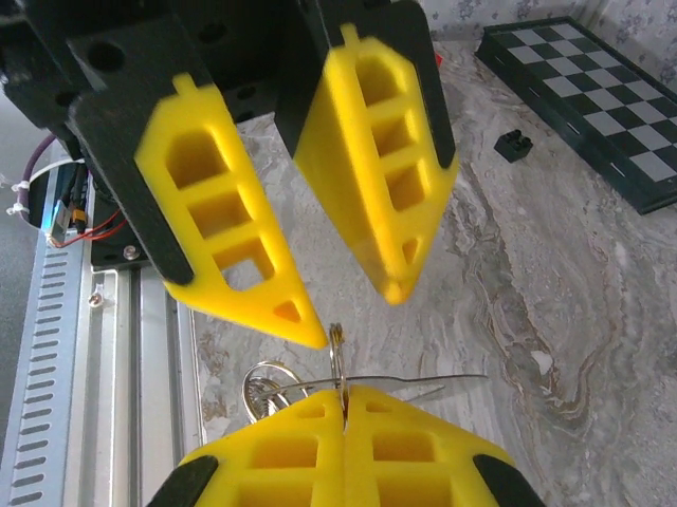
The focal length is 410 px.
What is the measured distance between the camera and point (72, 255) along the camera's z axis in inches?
14.74

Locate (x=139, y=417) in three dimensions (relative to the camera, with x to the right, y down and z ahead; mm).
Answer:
(-149, 121, 303)

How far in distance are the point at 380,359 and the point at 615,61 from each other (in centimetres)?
59.1

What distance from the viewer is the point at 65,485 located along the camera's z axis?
0.904 feet

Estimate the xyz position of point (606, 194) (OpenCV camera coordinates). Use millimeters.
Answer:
(325, -72, 500)

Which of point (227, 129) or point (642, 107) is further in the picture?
point (642, 107)

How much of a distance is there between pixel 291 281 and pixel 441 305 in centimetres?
31.7

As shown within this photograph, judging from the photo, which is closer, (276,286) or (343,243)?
(276,286)

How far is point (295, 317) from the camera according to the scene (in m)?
0.094

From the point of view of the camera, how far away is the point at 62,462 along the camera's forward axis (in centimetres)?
28.3

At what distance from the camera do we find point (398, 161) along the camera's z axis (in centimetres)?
9.8

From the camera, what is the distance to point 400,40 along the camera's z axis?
94 millimetres

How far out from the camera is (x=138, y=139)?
7.6 centimetres

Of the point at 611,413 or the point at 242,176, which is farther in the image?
the point at 611,413

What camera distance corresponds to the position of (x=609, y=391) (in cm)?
35.6

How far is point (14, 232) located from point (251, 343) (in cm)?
25.0

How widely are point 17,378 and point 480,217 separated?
44.7 centimetres

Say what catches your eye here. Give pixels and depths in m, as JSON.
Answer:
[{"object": "chessboard", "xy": [592, 95], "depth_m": 0.549}]
